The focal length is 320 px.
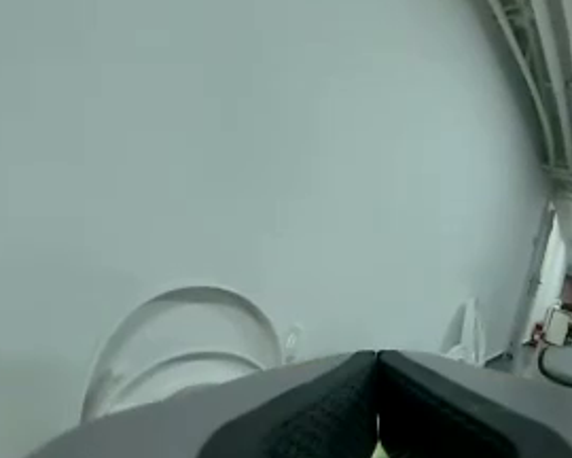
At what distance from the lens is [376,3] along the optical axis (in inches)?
34.62

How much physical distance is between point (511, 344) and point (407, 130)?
3.384 meters

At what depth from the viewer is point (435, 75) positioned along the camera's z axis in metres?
1.147

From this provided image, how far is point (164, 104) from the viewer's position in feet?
2.110

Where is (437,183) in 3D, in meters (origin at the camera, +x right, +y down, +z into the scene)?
(0.676, -0.202, 1.319)

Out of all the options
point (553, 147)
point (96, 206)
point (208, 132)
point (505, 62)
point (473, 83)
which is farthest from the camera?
point (553, 147)

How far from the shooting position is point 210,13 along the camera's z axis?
63.4 cm

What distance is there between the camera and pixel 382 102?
39.50 inches

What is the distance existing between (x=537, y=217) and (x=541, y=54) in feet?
6.478

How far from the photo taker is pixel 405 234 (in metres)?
1.245

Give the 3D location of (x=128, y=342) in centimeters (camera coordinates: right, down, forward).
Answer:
(-24.3, 17.1, 48.0)

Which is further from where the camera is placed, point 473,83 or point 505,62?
point 505,62

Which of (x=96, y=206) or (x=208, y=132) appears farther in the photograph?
(x=208, y=132)

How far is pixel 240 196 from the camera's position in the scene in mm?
794

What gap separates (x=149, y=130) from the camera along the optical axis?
640mm

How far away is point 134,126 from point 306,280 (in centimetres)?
62.0

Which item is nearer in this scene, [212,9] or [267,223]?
[212,9]

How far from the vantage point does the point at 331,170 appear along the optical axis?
3.093 feet

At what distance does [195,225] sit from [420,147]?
3.012 ft

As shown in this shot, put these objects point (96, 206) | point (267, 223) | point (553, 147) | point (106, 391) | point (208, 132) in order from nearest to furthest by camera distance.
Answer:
point (106, 391) < point (96, 206) < point (208, 132) < point (267, 223) < point (553, 147)

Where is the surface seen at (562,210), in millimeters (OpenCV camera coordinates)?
(3490, -167, 3110)

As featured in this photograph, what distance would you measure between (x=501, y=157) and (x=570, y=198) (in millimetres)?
2352

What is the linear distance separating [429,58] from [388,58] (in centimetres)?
27.4
